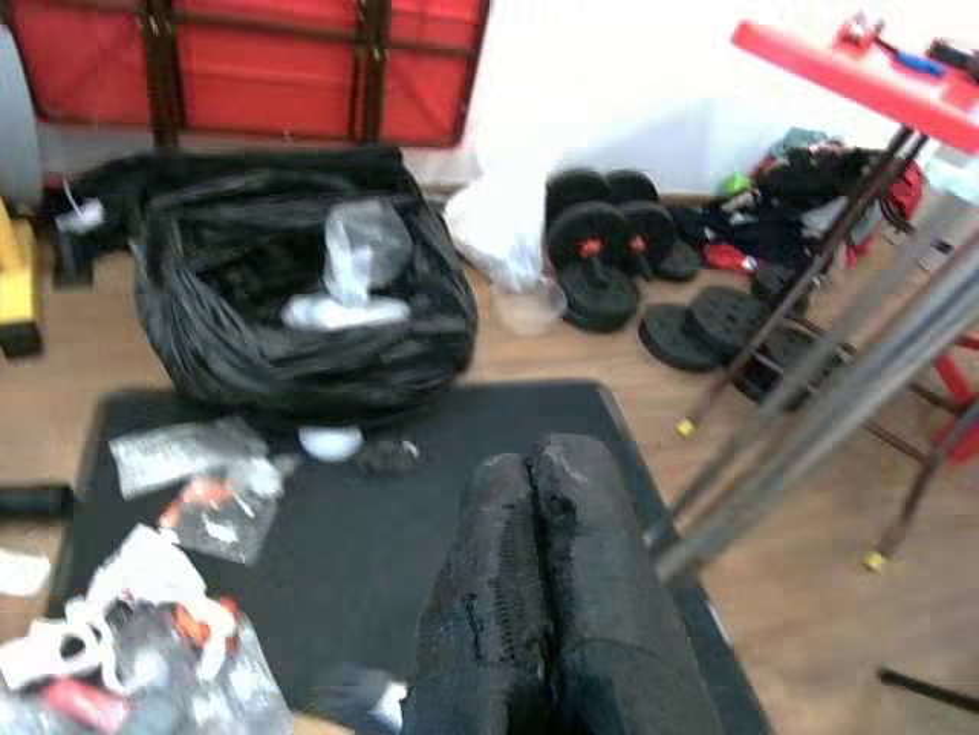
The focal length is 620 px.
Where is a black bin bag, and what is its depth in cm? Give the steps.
Position in the image: (230, 244)
Edges: (136, 294), (466, 282)
Size in pixels = sqrt((466 - 136)^2 + (294 - 282)^2) = 330 px
True size ≈ 45.6 cm
Distance from the camera = focal length * true size / size in pixels = 620 * 45.6 / 330 = 85.7 cm
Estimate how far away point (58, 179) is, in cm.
113.7
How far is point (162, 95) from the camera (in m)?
1.046
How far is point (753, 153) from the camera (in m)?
1.718
